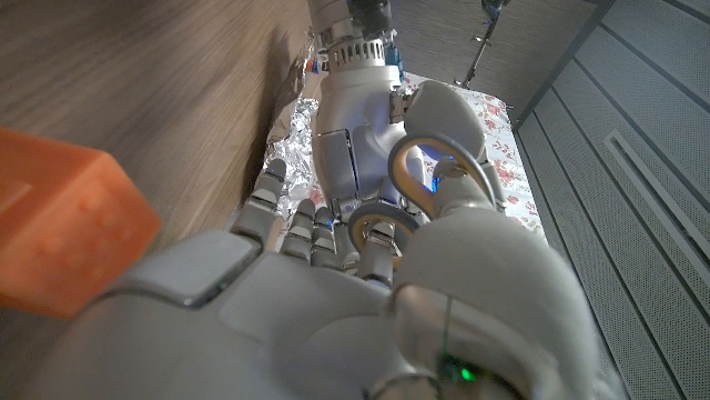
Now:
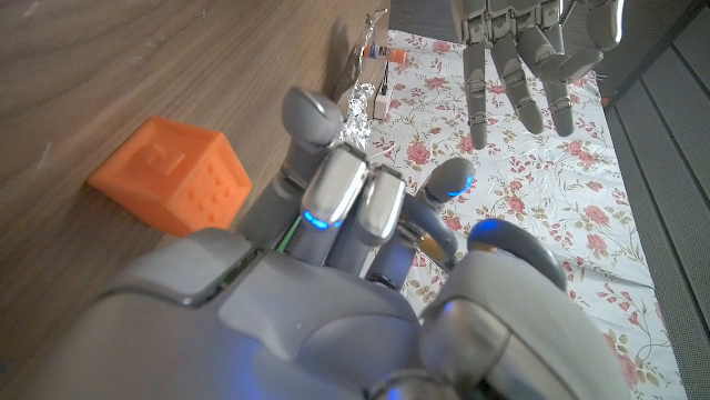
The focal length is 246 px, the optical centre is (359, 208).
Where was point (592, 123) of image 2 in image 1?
[507, 145]
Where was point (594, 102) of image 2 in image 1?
[506, 128]
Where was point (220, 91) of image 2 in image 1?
[112, 93]
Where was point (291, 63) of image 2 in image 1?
[220, 68]
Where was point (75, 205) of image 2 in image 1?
out of view
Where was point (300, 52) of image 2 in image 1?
[232, 57]
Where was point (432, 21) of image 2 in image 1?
hidden
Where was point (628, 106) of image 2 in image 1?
[527, 131]
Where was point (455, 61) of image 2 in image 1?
hidden
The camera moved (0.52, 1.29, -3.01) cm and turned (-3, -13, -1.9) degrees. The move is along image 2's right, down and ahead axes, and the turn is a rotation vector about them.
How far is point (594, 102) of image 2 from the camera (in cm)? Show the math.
In image 1: (506, 128)
Lens distortion: small, but non-square pixels can throw off triangulation
Estimated depth ≈ 95.0 cm
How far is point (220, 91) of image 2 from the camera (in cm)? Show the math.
In image 1: (112, 93)
Lens distortion: small, but non-square pixels can throw off triangulation
Estimated depth ≈ 21.5 cm
